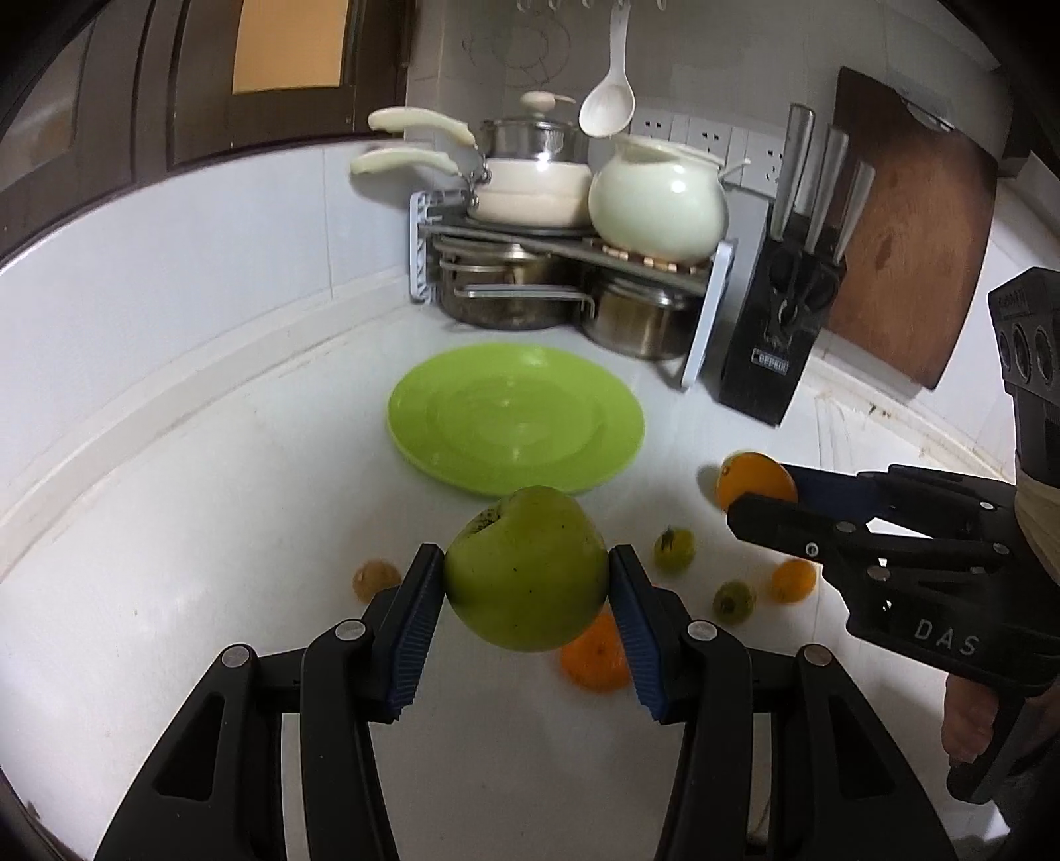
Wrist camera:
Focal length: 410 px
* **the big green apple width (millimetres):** 45
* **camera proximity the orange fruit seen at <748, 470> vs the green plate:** orange fruit
